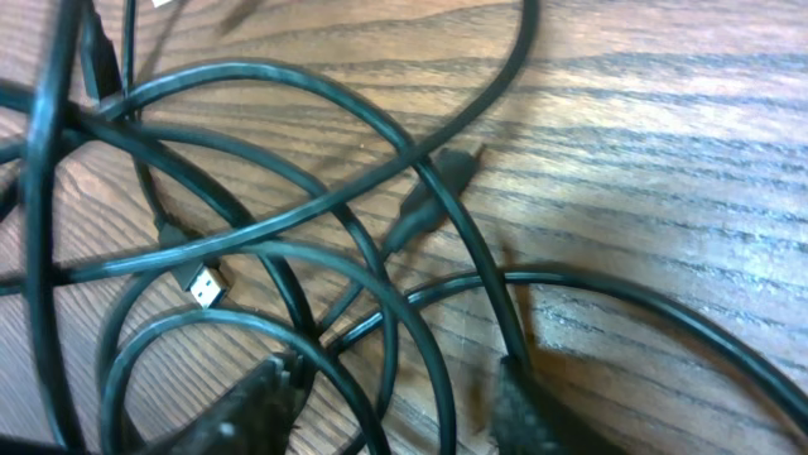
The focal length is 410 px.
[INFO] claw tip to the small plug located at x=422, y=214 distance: 4.8 cm
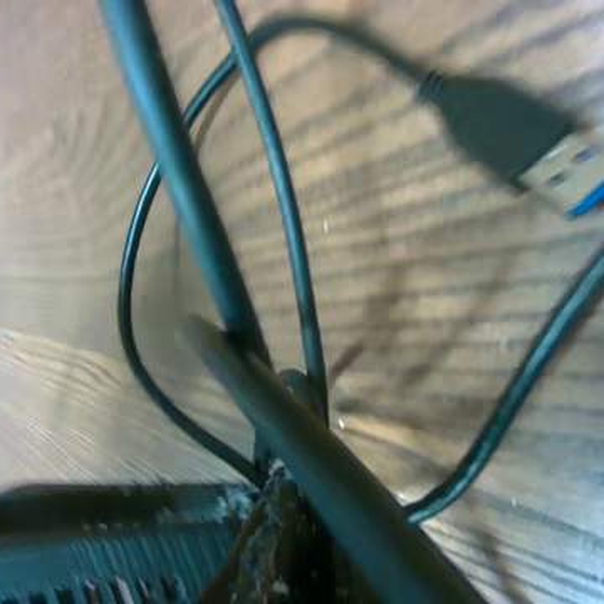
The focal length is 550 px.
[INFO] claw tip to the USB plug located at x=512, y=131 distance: 8.1 cm
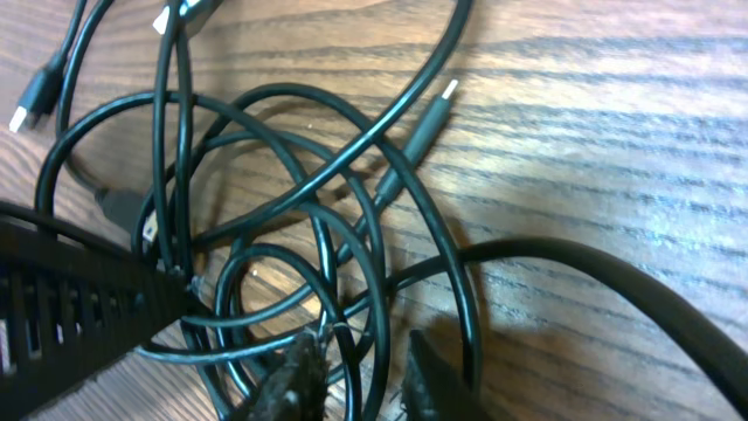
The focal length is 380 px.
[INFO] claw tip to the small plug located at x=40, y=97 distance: 24.1 cm
